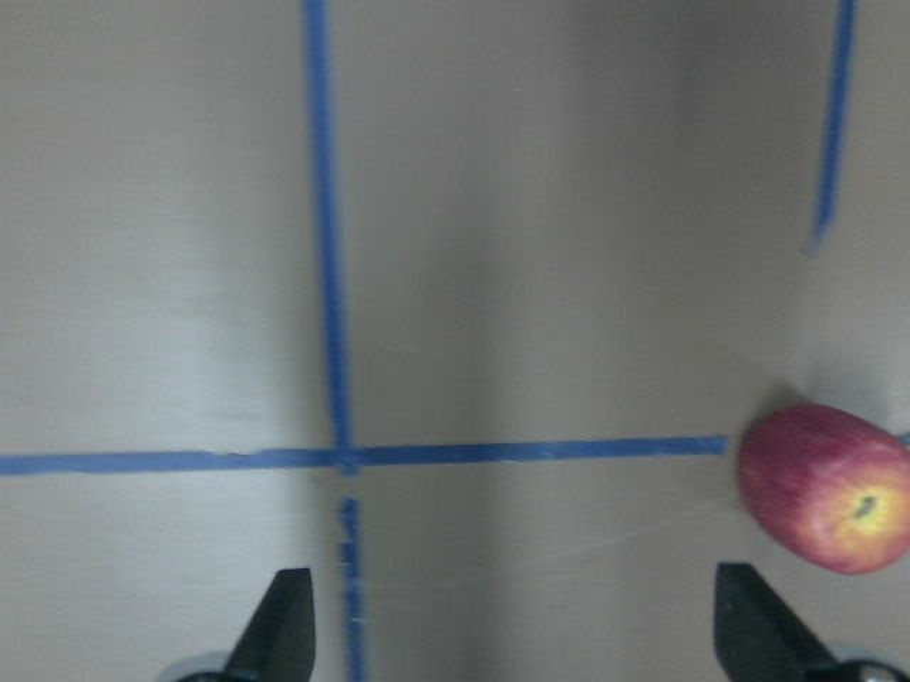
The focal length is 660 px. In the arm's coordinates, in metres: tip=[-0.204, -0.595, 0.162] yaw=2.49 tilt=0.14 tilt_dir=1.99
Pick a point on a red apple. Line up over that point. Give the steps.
Red apple: at (822, 475)
Where the gripper would land: (442, 397)
Offset right in the picture ≈ 0.167 m
Offset up in the picture ≈ -0.031 m
Picture right, in the arm's axes = (cos(yaw), sin(yaw)) = (cos(2.49), sin(2.49)) = (-0.795, 0.606)
Picture up, in the arm's axes = (-sin(yaw), cos(yaw)) = (-0.606, -0.795)
Move = offset right × picture right + offset up × picture up = 0.167 × (-0.795, 0.606) + (-0.031) × (-0.606, -0.795) = (-0.114, 0.126) m
Goal = tip + move = (-0.204, -0.595) + (-0.114, 0.126) = (-0.318, -0.469) m
Length of the move = √((-0.114)² + 0.126²) = 0.170 m
Already lined up (within 0.02 m)? 0.170 ≥ 0.02, so no
